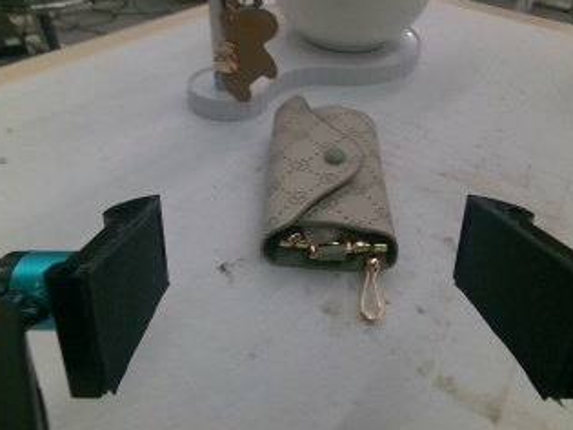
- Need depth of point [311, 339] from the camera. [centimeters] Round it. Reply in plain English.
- It's 16 centimetres away.
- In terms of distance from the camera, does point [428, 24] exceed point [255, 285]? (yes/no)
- yes
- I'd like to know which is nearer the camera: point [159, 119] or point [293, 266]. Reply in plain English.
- I'd say point [293, 266].
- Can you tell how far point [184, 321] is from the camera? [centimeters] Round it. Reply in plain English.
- Looks like 16 centimetres.
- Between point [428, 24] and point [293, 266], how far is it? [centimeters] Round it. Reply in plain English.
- My estimate is 38 centimetres.
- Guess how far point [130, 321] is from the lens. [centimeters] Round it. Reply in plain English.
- 8 centimetres from the camera.
